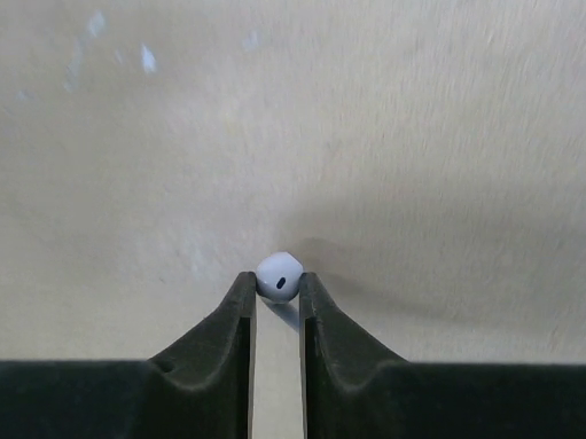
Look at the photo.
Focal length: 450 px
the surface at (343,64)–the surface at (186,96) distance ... 2 in
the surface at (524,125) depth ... 6 in
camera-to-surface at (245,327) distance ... 4 in
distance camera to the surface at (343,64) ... 6 in
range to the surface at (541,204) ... 6 in
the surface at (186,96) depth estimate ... 6 in
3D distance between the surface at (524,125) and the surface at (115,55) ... 6 in
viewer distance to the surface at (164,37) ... 6 in
